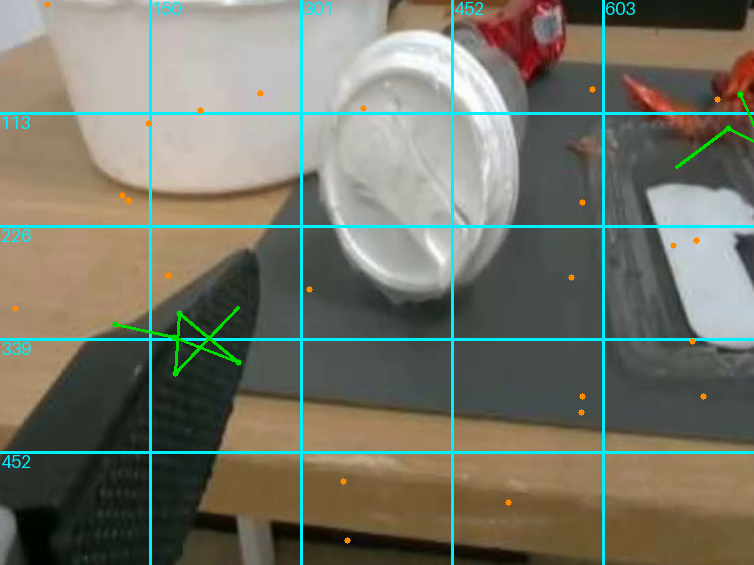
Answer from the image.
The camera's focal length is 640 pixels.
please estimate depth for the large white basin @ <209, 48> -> 0.332 m
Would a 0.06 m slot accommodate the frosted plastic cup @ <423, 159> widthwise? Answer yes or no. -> no
